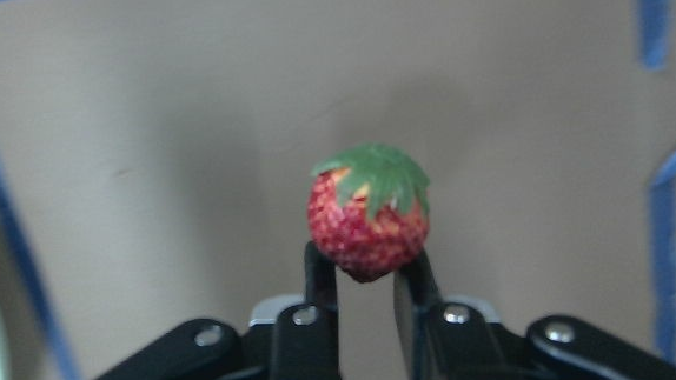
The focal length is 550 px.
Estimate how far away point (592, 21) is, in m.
0.17
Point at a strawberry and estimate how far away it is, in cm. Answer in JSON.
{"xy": [368, 213], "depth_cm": 13.2}
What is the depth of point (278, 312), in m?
0.12
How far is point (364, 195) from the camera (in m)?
0.13
